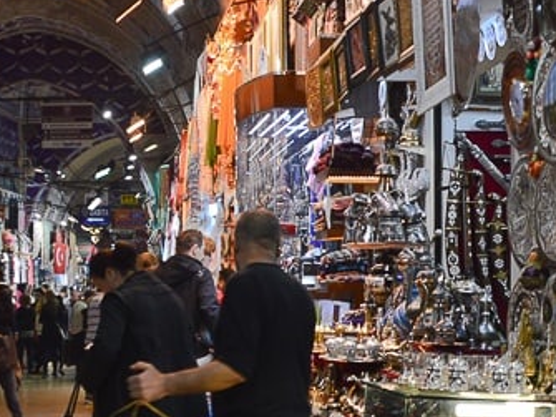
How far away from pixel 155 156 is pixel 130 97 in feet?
25.1

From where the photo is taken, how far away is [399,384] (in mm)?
3271

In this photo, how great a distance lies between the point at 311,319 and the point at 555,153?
1040 mm

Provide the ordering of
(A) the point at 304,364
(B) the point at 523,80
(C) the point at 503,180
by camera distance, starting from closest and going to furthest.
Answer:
(A) the point at 304,364 → (B) the point at 523,80 → (C) the point at 503,180

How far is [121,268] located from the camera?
5161 mm

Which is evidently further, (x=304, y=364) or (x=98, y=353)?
(x=98, y=353)

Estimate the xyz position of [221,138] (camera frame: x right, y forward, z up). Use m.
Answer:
(-0.60, 11.73, 0.72)

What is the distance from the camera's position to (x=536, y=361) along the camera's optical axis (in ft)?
12.9

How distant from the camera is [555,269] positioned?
12.9 ft

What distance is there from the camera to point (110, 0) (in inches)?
829

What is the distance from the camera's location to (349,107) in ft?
23.7

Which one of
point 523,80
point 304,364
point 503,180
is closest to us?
point 304,364

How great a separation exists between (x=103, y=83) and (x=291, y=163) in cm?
1683

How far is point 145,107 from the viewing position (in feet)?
84.5

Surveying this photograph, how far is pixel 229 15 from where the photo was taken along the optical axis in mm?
13168

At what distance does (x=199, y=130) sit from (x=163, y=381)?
35.7 feet

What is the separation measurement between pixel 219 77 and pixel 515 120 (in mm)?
8279

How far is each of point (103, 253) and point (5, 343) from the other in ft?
18.0

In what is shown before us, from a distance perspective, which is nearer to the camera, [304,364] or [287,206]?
[304,364]

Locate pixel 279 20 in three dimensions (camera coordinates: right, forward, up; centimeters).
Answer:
(0, 1021, 168)

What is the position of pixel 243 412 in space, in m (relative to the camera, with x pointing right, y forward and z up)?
(-0.10, 3.35, -0.61)

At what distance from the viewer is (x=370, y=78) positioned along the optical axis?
617 cm
